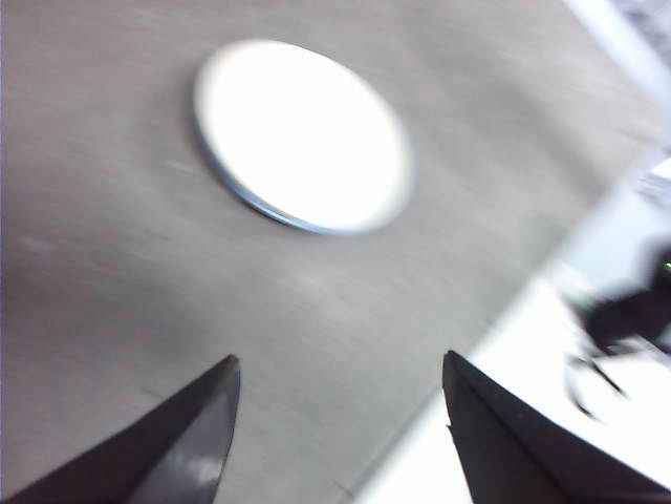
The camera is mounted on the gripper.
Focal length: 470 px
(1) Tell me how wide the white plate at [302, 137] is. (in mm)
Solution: Looks like 237 millimetres.
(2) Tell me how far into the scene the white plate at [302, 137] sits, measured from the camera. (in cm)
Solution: Looks like 47.8 centimetres.
